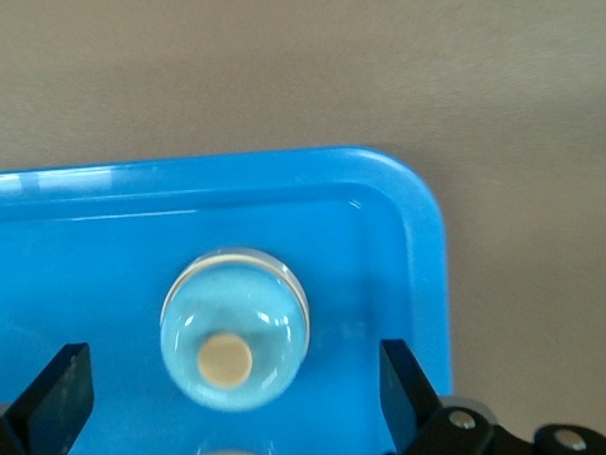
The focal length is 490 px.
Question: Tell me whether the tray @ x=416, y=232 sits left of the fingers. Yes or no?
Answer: No

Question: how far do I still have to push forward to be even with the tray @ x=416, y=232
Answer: ~2.2 centimeters

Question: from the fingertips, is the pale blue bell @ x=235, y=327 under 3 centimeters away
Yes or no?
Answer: Yes

